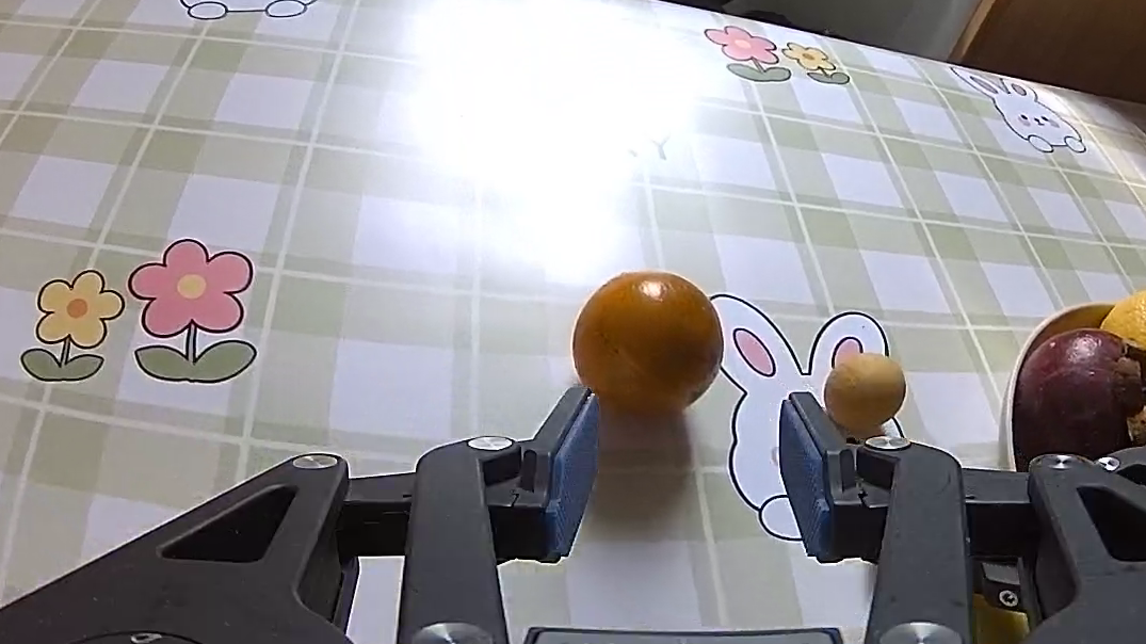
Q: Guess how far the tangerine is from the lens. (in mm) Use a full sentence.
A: Looking through the camera, the tangerine is about 214mm away.
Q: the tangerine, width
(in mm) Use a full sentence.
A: The real-world width of the tangerine is close to 43mm.
